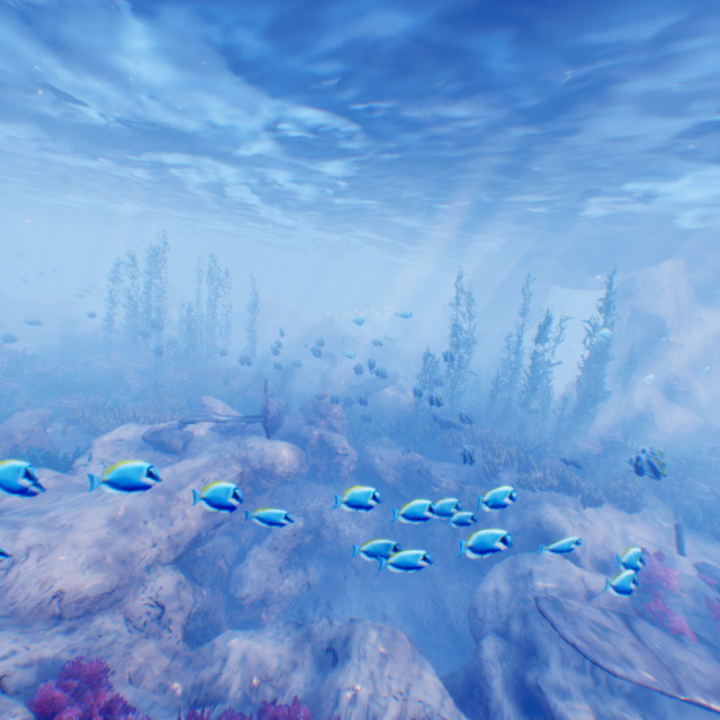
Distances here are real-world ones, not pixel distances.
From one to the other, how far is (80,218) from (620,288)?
57.5 meters

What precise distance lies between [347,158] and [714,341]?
22.8 metres

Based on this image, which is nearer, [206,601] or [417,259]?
[206,601]

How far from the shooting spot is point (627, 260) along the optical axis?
23844 millimetres

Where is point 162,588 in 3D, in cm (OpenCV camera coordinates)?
(-414, 480, 755)

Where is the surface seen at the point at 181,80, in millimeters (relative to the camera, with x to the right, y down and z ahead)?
(-5890, -9234, 11891)

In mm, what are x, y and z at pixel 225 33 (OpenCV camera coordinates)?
(-3533, -8589, 9461)

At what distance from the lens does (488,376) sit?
3412 centimetres

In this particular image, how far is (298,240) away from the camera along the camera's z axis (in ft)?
140

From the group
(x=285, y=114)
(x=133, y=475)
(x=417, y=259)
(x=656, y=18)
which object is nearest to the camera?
(x=133, y=475)

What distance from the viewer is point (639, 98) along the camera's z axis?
33.5 ft

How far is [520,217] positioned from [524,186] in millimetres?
5948

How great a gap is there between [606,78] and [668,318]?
15.1 meters

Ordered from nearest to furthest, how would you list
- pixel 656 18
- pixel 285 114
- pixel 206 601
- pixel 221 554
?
pixel 656 18 < pixel 206 601 < pixel 221 554 < pixel 285 114

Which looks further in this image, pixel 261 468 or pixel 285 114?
pixel 285 114

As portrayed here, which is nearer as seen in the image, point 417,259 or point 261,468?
point 261,468

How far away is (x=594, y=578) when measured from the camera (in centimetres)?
877

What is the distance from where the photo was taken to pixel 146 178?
2381 cm

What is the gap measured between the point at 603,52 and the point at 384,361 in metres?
24.7

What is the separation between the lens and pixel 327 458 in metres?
13.8

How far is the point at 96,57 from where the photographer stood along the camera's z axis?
11180 mm

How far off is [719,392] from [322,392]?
72.7 feet

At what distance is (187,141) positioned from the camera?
664 inches
